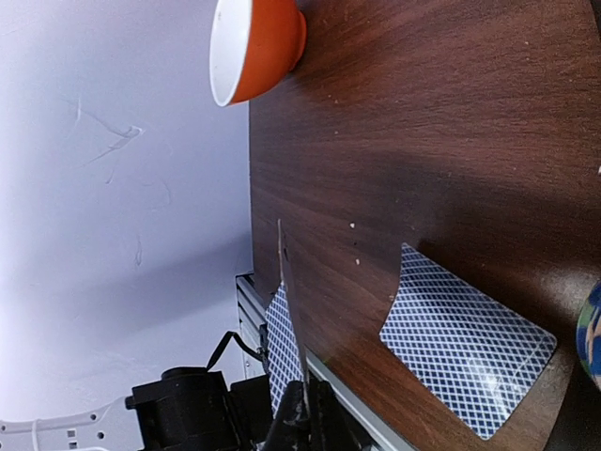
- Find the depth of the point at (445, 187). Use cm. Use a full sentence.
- In this image, the depth of the point at (445, 187) is roughly 13 cm.
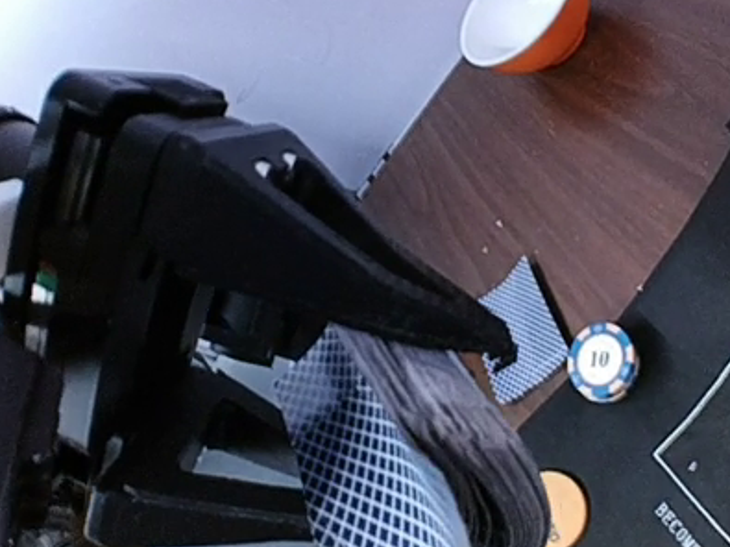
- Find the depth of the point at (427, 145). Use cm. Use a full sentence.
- In this image, the depth of the point at (427, 145) is roughly 58 cm.
